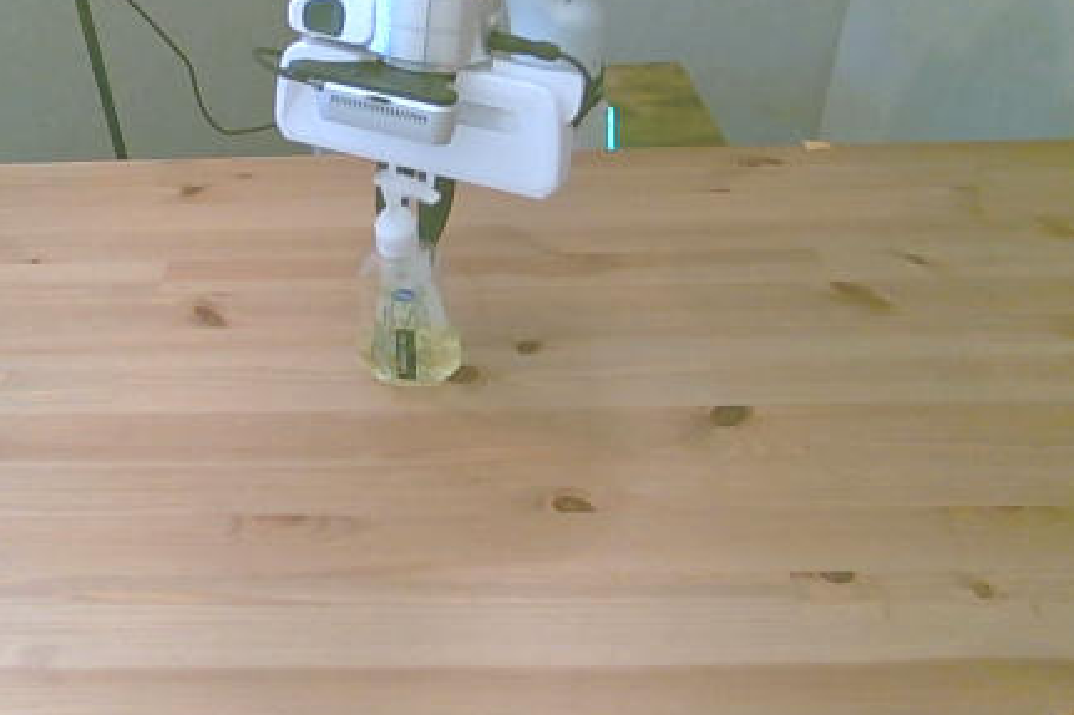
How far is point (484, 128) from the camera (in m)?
0.60
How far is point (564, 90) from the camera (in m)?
0.58
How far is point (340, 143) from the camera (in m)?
0.65
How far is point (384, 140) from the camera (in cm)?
63.0
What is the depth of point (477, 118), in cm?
60.2
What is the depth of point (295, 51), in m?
0.62
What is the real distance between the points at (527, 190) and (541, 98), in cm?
6.0
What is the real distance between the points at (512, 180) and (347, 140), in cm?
11.4
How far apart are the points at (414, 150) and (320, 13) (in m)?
0.10
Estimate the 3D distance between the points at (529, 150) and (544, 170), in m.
0.01
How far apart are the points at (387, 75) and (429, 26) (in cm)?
4.9
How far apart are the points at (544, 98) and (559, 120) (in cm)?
1.8
